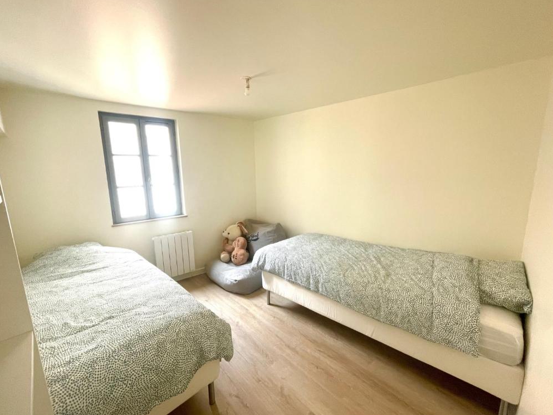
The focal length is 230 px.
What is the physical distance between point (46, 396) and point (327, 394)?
63.0 inches

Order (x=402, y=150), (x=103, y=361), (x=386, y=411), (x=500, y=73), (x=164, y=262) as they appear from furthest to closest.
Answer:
(x=164, y=262) → (x=402, y=150) → (x=500, y=73) → (x=386, y=411) → (x=103, y=361)

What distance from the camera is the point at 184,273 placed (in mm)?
3365

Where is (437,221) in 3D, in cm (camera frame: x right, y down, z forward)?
(158, 14, 227)

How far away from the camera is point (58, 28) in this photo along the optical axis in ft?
4.04

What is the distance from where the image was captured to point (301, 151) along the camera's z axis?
3.33 metres

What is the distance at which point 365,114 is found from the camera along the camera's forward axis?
8.61 ft

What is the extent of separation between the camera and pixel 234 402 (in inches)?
62.0

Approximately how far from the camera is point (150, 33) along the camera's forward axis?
4.26 feet

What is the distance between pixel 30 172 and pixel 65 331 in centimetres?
189

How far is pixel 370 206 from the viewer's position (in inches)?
107

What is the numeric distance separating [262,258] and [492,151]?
2.32 metres

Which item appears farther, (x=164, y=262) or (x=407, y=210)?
(x=164, y=262)

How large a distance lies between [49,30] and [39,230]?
2007 millimetres

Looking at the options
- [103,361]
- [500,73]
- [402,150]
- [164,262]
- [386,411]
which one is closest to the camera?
[103,361]

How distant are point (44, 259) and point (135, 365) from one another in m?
1.82

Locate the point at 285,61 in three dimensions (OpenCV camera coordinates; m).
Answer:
(0.07, -1.06, 1.67)

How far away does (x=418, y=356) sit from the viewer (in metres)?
1.64

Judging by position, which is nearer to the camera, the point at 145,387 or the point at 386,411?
the point at 145,387

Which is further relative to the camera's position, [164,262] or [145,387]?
[164,262]

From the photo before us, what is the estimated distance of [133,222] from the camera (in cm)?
291

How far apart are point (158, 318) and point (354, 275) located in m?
1.49

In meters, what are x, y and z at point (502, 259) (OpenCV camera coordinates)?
(1.92, 0.44, 1.97)
